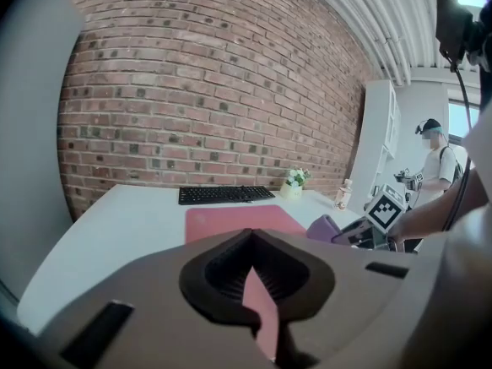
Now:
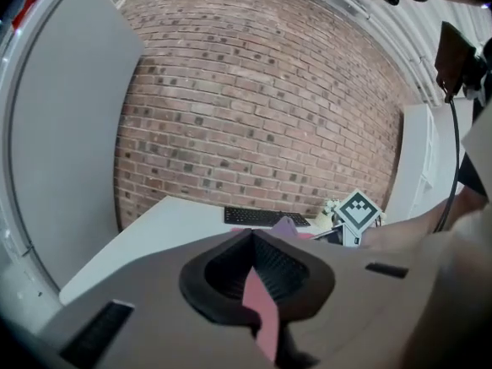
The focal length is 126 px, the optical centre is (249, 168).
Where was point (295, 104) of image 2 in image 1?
[250, 69]
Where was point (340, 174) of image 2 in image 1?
[302, 144]
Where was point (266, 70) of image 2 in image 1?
[217, 34]
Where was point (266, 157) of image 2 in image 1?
[220, 128]
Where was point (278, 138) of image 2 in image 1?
[233, 107]
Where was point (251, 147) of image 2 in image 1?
[203, 117]
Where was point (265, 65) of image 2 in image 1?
[217, 29]
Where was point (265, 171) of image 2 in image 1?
[221, 144]
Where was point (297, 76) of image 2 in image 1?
[253, 41]
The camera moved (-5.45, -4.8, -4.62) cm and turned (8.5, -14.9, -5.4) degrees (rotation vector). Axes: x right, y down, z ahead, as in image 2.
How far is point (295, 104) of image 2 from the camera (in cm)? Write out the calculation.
Same point in image 1: (250, 69)
Lens distortion: too large to triangulate
Depth by eye ≈ 61.0 cm
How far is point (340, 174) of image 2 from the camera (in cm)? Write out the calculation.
Same point in image 1: (302, 144)
Lens distortion: too large to triangulate
Depth by eye ≈ 73.4 cm
